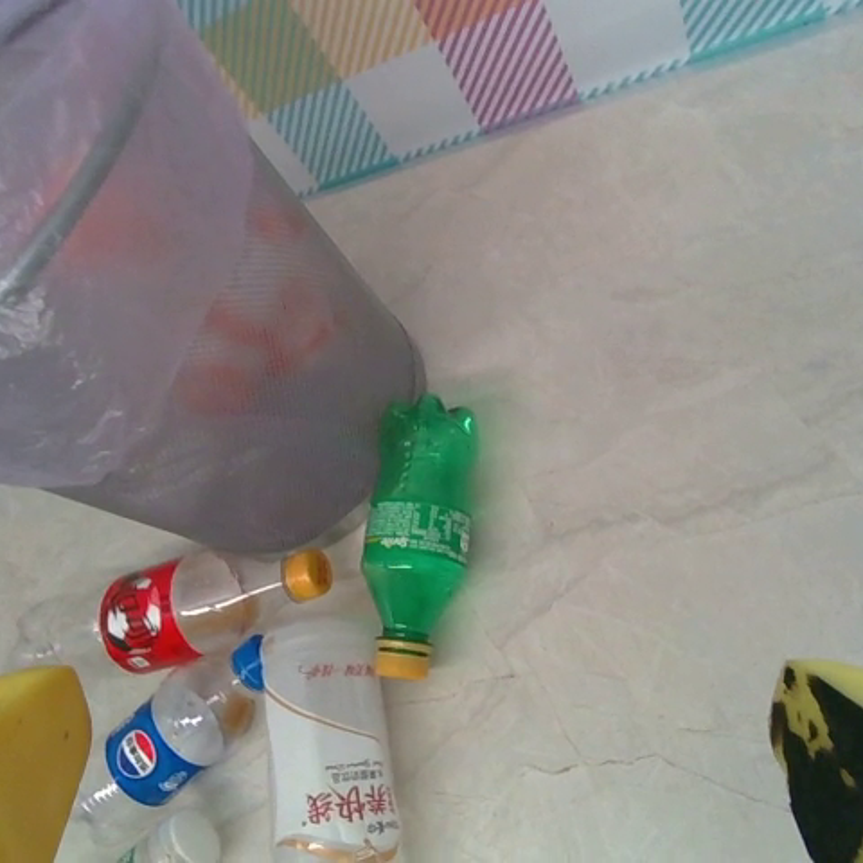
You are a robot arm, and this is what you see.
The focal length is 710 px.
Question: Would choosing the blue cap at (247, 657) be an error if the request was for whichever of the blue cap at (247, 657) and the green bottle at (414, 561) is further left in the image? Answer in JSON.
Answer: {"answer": "no"}

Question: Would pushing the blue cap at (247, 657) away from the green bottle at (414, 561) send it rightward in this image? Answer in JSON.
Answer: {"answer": "no"}

